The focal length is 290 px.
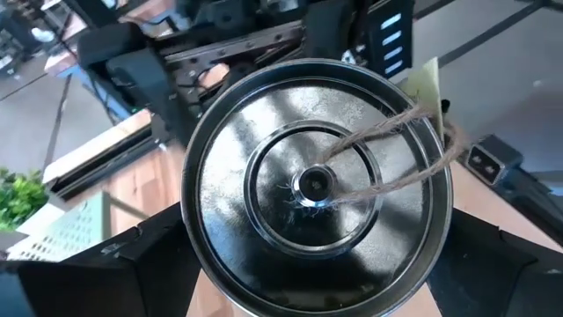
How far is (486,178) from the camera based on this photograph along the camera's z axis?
0.348 meters

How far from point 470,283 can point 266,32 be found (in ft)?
0.587

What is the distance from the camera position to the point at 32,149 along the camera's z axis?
8.798 ft

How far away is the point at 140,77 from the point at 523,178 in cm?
39.0

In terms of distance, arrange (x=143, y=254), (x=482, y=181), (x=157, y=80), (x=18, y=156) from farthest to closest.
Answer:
(x=18, y=156), (x=482, y=181), (x=157, y=80), (x=143, y=254)

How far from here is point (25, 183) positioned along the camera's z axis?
1.764ft

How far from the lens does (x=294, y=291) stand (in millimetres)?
82

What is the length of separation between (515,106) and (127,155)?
5.662 feet

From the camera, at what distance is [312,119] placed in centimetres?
8.8

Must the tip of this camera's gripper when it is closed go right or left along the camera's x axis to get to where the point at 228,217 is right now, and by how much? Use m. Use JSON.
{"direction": "left", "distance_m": 0.027}

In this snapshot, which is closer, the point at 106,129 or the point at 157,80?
the point at 157,80

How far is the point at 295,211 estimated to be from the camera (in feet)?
0.277

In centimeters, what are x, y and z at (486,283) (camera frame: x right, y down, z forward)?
(4.9, 3.0, 6.8)

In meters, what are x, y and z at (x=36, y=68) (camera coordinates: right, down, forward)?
(-3.406, -1.274, 3.886)

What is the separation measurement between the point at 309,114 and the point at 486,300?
6.6 cm

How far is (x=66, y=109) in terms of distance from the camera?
2961mm

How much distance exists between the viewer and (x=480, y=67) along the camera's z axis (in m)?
1.641

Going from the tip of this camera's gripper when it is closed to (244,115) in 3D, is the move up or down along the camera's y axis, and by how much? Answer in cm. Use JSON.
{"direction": "up", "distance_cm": 3.3}

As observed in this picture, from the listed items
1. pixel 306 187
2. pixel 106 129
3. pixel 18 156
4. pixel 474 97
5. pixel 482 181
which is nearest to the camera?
pixel 306 187

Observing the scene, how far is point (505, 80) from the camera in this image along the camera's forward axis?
5.017 feet

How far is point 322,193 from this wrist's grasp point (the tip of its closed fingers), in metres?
0.030

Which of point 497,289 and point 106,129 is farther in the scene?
point 106,129

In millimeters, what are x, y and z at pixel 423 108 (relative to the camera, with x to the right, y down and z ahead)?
(40, -15, 82)

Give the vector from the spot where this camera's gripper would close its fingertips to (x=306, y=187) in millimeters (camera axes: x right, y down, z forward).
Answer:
(-3, -11, -28)

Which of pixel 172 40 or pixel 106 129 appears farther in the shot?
pixel 106 129
